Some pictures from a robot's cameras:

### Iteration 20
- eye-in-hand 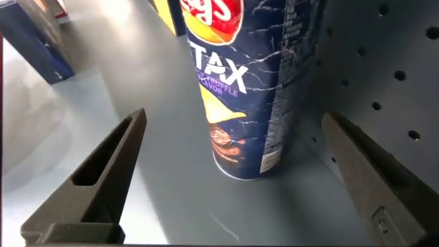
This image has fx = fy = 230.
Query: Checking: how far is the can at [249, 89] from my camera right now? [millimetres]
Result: 120

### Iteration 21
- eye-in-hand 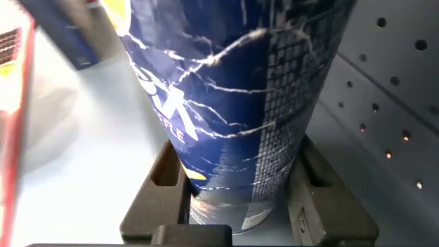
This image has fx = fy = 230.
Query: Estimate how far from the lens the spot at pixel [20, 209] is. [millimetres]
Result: 202
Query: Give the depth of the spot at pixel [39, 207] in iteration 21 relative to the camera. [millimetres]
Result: 202
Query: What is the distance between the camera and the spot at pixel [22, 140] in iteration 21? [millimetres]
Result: 246
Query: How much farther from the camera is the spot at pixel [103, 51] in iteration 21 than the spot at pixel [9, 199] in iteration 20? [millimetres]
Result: 86
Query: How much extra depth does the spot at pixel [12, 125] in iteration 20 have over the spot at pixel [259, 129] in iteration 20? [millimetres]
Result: 134
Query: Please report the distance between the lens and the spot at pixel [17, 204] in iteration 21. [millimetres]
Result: 205
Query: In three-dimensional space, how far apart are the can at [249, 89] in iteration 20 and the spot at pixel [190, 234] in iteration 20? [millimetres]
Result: 154
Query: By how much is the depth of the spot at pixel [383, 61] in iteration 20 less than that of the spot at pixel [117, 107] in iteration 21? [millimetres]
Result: 129
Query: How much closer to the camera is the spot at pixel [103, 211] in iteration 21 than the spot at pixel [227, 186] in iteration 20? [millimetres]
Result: 38
